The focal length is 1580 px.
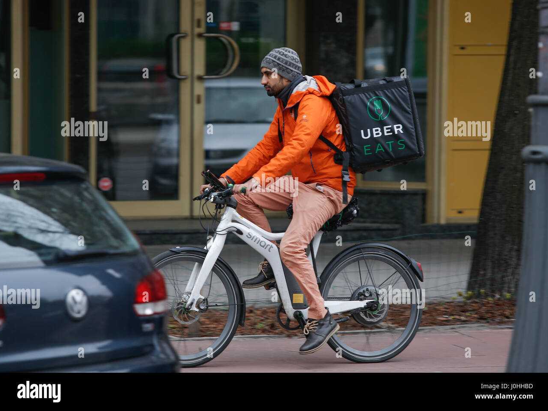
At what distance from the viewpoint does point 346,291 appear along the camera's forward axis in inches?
420

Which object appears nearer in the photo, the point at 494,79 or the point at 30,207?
the point at 30,207

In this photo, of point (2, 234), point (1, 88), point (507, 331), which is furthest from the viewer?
point (1, 88)

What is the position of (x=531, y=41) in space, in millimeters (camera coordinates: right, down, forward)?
(2205, -1407, 13522)

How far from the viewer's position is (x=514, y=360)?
7734 mm

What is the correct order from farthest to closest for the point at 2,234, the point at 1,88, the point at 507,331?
the point at 1,88
the point at 507,331
the point at 2,234

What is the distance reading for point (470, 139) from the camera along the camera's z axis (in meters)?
19.7

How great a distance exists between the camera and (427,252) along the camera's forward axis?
1808 centimetres

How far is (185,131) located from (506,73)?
6473 mm

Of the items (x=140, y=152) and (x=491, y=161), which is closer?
(x=491, y=161)

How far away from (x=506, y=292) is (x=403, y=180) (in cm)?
590

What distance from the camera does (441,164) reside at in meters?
19.5

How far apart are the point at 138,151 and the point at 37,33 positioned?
1.88m

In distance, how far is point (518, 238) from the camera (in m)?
13.8

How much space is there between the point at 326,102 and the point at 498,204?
13.7ft

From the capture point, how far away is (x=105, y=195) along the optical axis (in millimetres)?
18923

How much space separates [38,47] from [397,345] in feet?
30.9

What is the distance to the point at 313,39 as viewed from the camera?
19437 mm

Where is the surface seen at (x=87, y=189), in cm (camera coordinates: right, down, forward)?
(-83, -7, 704)

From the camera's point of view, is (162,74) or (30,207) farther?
(162,74)

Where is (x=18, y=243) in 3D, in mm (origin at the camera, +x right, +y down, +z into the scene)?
(-1031, 155, 6356)

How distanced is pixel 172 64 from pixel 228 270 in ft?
30.6
